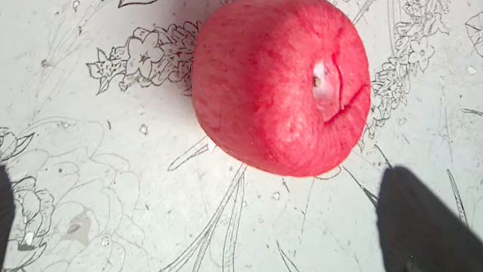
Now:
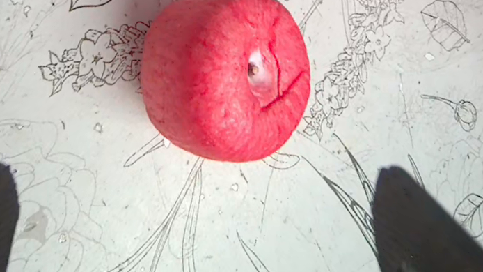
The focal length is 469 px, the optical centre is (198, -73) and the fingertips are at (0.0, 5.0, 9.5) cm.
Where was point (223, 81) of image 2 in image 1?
[289, 93]
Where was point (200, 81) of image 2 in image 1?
[266, 93]
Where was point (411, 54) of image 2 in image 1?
[454, 66]
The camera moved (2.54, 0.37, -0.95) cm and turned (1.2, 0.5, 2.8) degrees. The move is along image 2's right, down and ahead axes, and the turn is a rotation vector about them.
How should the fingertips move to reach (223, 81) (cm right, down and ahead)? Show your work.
In image 1: (289, 93)
Lens distortion: small
With the camera's turn undone = (289, 93) rotated by (-1.2, -0.5, -2.8) degrees = (294, 99)
Disparity in x = 294 - 223 = 71 px
Pixels from centre = 294 - 198 = 96 px
Depth = (focal length * move right - pixels from centre * move ahead) / disparity = (469 * 2.54 - 96 * (-0.95)) / 71 = (1191.26 - (-91.2)) / 71 = 1282.46 / 71 = 18.1 cm
Right of the camera ≈ 0.9 cm
Down from the camera ≈ 5.5 cm
From the fingertips = (right, down, depth) - fingertips = (0.9, 5.5, 18.1) - (0.0, 5.0, 9.5) = (0.9, 0.5, 8.6) cm
If I closed now, would that point be between the fingertips? no
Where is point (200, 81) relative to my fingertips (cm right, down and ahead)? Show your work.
In image 1: (266, 93)
Lens distortion: small
With the camera's turn undone = (266, 93) rotated by (-1.2, -0.5, -2.8) degrees = (271, 100)
Disparity in x = 271 - 200 = 71 px
Pixels from centre = 271 - 198 = 73 px
Depth = (focal length * move right - pixels from centre * move ahead) / disparity = (469 * 2.54 - 73 * (-0.95)) / 71 = (1191.26 - (-69.35)) / 71 = 1260.61 / 71 = 17.8 cm
Right of the camera ≈ 0.1 cm
Down from the camera ≈ 5.5 cm
From the fingertips = (right, down, depth) - fingertips = (0.1, 5.5, 17.8) - (0.0, 5.0, 9.5) = (0.1, 0.5, 8.3) cm
If I closed now, would that point be between the fingertips? no
